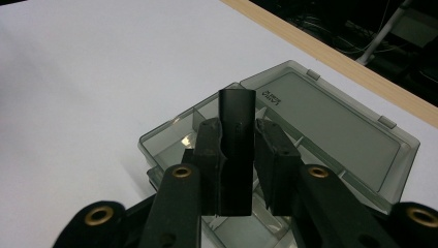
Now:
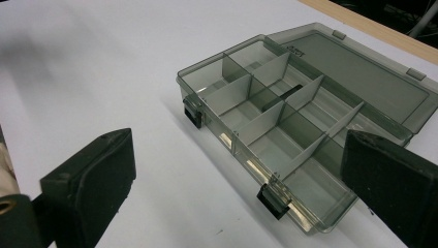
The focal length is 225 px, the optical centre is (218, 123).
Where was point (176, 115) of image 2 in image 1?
[138, 182]
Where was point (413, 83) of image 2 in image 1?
[385, 131]
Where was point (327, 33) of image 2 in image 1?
[302, 72]
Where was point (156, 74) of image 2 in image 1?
[115, 126]
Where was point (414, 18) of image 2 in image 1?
[369, 33]
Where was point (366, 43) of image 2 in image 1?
[338, 84]
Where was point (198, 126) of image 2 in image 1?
hidden
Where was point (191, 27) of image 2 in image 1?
[157, 62]
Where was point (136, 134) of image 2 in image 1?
hidden
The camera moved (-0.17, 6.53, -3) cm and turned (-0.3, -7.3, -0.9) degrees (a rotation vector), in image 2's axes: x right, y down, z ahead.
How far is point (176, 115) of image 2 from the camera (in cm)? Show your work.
Match in image 1: (138, 182)
Lens distortion: small
Corrected for the turn = (138, 182) rotated by (0.3, 7.3, 0.9) degrees = (168, 178)
Parallax in y = 178 - 115 = 63 px
Pixels from centre = 178 - 123 = 55 px
Depth = (focal length × move down - pixels from centre × move ahead) / parallax = (225 × 6.53 - 55 × (-3)) / 63 = (1469.25 - (-165)) / 63 = 1634.25 / 63 = 25.9 cm
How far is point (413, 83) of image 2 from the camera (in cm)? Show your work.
Match in image 1: (385, 131)
Lens distortion: small
Corrected for the turn = (385, 131) rotated by (0.3, 7.3, 0.9) degrees = (434, 134)
Parallax in y = 134 - 83 = 51 px
Pixels from centre = 134 - 123 = 11 px
Depth = (focal length × move down - pixels from centre × move ahead) / parallax = (225 × 6.53 - 11 × (-3)) / 51 = (1469.25 - (-33)) / 51 = 1502.25 / 51 = 29.5 cm
